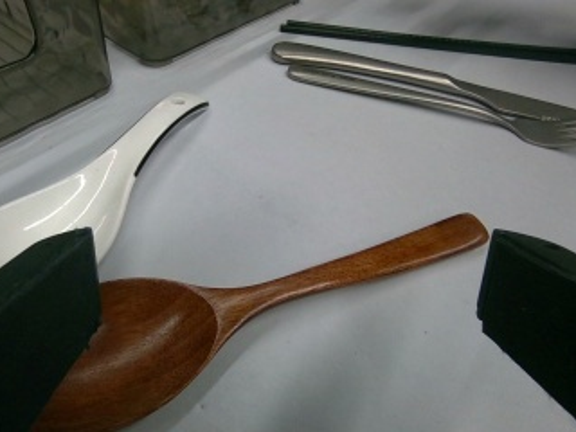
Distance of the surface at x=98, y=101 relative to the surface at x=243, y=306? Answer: From the surface at x=243, y=306 to the surface at x=98, y=101 it is 13.2 cm.
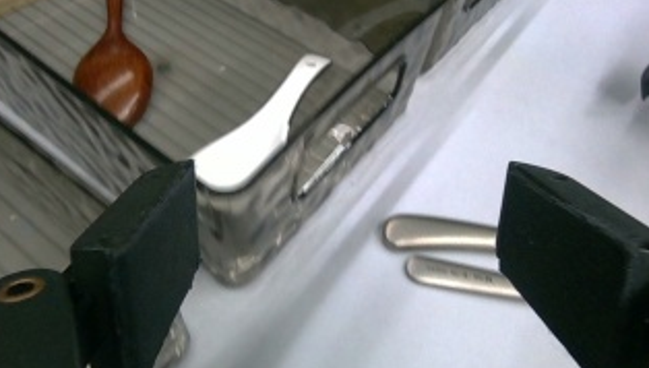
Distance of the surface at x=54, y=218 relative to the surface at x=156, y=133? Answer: From the surface at x=156, y=133 to the surface at x=54, y=218 it is 6.5 cm.
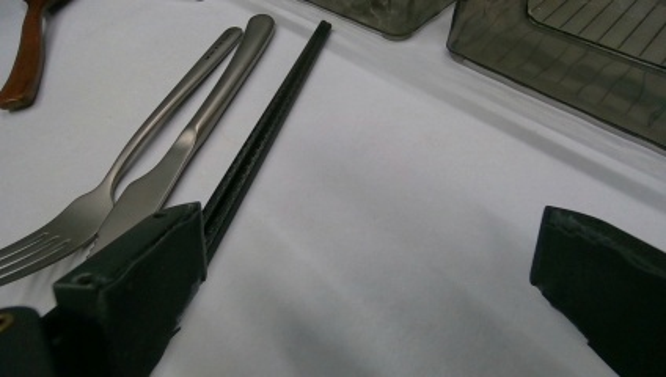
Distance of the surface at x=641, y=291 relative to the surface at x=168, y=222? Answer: From the surface at x=168, y=222 to the surface at x=641, y=291 it is 9.1 cm.
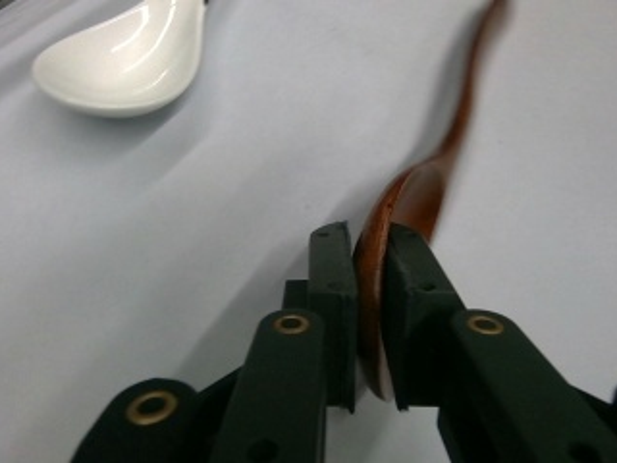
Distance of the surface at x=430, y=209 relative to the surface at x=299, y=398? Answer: From the surface at x=299, y=398 to the surface at x=430, y=209 it is 9.5 cm.
